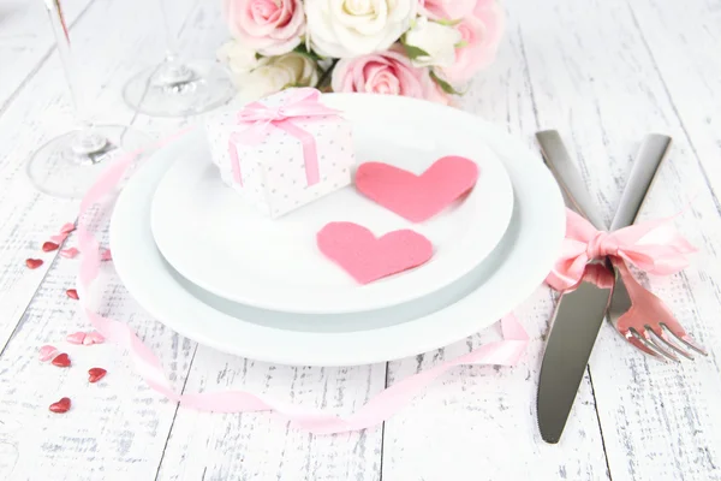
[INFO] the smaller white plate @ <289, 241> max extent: 21.3 centimetres.
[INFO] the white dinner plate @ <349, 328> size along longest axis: 23.1 centimetres.
